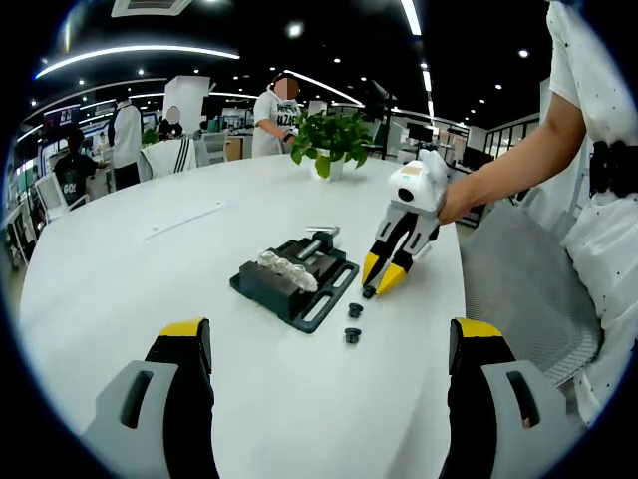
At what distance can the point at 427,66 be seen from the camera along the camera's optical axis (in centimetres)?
307.1

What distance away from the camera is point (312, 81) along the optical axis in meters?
4.97

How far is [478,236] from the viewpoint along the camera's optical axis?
1.299ft

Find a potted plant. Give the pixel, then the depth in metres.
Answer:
(328,140), 0.767 metres

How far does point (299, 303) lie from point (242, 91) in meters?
6.98

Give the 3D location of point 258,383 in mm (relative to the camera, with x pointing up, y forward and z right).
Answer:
(-143, 153, -64)

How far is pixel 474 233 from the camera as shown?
1.396 feet

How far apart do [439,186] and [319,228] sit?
0.756 ft

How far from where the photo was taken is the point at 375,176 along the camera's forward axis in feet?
3.65

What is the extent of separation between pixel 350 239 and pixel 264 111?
149.3cm

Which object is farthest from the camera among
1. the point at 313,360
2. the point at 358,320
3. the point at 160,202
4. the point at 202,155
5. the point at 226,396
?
the point at 202,155

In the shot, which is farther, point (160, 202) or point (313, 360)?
point (160, 202)

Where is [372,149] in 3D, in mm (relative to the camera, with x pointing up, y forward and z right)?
(846, 2021, 472)

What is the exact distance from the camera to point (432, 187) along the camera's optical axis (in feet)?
0.81

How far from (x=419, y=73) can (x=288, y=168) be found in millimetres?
4797

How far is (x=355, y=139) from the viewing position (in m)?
0.78

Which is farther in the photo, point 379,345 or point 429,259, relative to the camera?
point 429,259

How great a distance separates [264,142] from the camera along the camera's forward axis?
1.59 metres
